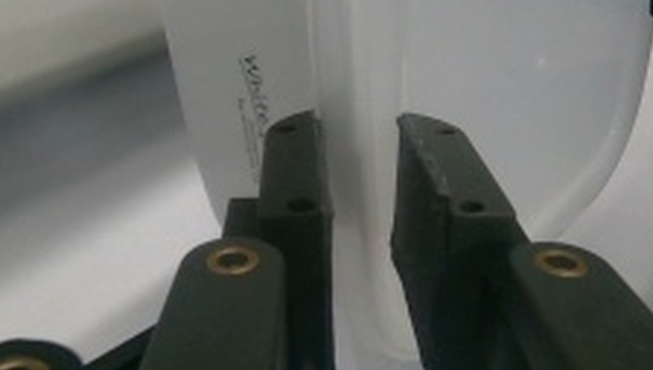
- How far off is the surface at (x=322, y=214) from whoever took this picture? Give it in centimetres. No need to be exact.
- ~8 centimetres
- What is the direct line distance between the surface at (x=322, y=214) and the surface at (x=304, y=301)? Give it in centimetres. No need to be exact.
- ~1 centimetre
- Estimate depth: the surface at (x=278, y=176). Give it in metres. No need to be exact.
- ~0.09 metres
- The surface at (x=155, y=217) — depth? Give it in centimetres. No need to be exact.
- ~22 centimetres
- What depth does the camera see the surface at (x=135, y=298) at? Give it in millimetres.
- ~205 millimetres
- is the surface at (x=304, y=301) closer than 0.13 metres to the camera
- Yes
